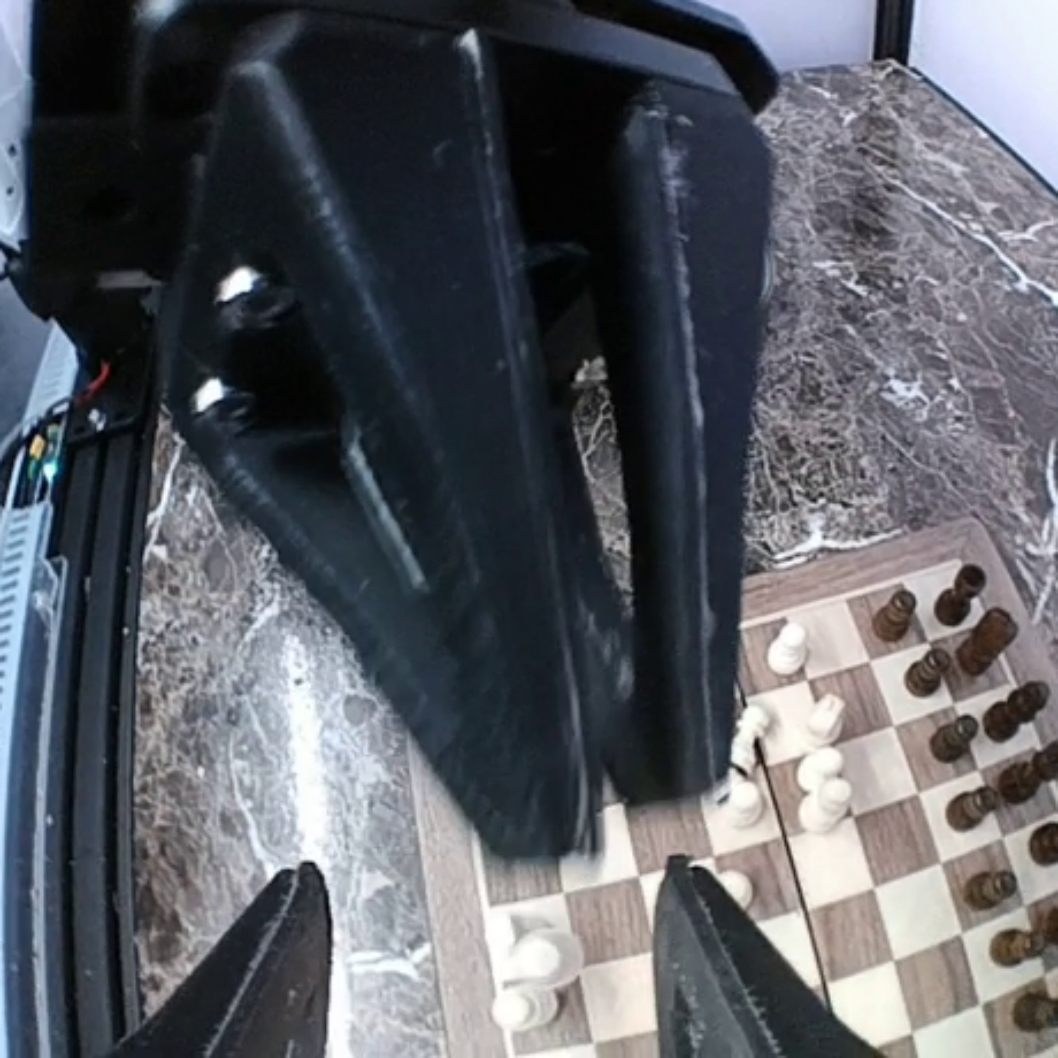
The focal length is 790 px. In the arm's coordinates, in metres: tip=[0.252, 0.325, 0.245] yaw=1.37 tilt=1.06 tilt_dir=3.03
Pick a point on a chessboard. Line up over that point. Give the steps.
Chessboard: pixel (861, 907)
Going straight down, the gripper lands at: (584, 960)
Error right in the picture ≈ 0.108 m
Error up in the picture ≈ 0.008 m
Picture right, in the arm's axes = (cos(yaw), sin(yaw)) = (cos(1.37), sin(1.37)) = (0.199, 0.980)
Picture up, in the arm's axes = (-sin(yaw), cos(yaw)) = (-0.980, 0.199)
Move = error right * picture right + error up * picture up = 0.108 * (0.199, 0.980) + 0.008 * (-0.980, 0.199) = (0.014, 0.107) m
Target = tip + move = (0.252, 0.325) + (0.014, 0.107) = (0.266, 0.432) m
Distance to move = sqrt(0.014^2 + 0.107^2) = 0.108 m
Already lined up (within 0.02 m)? 0.108 >= 0.02, so no
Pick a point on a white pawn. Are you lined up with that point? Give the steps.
White pawn: pixel (824, 806)
Going straight down, the gripper lands at: (584, 960)
Error right in the picture ≈ 0.092 m
Error up in the picture ≈ 0.046 m
Picture right, in the arm's axes = (cos(yaw), sin(yaw)) = (cos(1.37), sin(1.37)) = (0.199, 0.980)
Picture up, in the arm's axes = (-sin(yaw), cos(yaw)) = (-0.980, 0.199)
Move = error right * picture right + error up * picture up = 0.092 * (0.199, 0.980) + 0.046 * (-0.980, 0.199) = (-0.027, 0.099) m
Target = tip + move = (0.252, 0.325) + (-0.027, 0.099) = (0.225, 0.424) m
Distance to move = sqrt((-0.027)^2 + 0.099^2) = 0.103 m
Lined up (within 0.02 m)? 0.103 >= 0.02, so no
